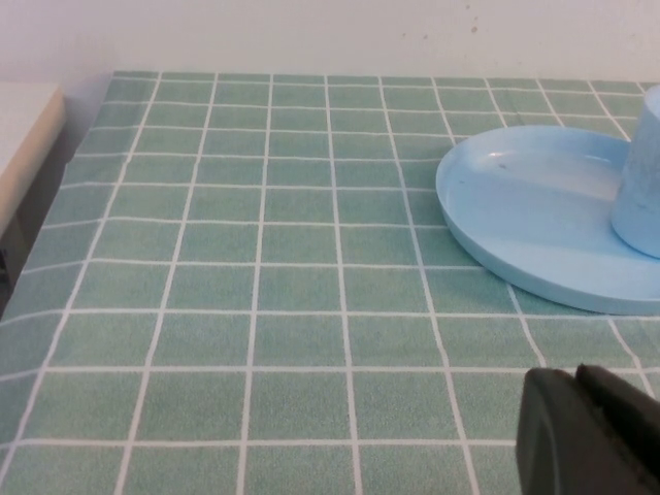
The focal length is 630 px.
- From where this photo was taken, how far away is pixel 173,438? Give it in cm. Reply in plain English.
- The depth of pixel 173,438 is 27.3 cm.
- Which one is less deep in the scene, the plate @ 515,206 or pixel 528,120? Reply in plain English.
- Measured from the camera, the closer of the plate @ 515,206 and pixel 528,120 is the plate @ 515,206.
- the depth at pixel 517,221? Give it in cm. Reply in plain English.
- Relative to the camera, pixel 517,221 sits at a depth of 41.0 cm.
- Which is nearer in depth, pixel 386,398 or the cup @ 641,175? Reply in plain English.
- From the camera's viewpoint, the closer of pixel 386,398 and the cup @ 641,175 is pixel 386,398.
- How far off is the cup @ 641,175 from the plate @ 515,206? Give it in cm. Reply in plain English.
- The straight-line distance between the plate @ 515,206 and the cup @ 641,175 is 8.0 cm.
